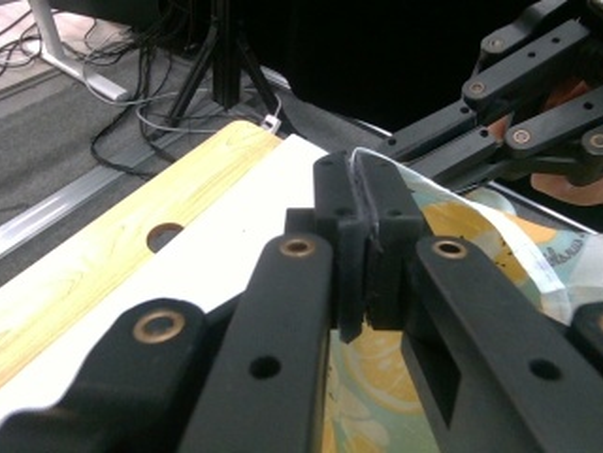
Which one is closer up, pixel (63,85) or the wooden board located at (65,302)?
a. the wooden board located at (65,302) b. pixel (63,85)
a.
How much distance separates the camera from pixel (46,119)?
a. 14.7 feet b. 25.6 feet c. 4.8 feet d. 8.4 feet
c.
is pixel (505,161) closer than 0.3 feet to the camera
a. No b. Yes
a.
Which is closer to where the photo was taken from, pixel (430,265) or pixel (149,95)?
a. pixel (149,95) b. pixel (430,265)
b.
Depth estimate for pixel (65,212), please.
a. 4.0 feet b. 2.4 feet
a.
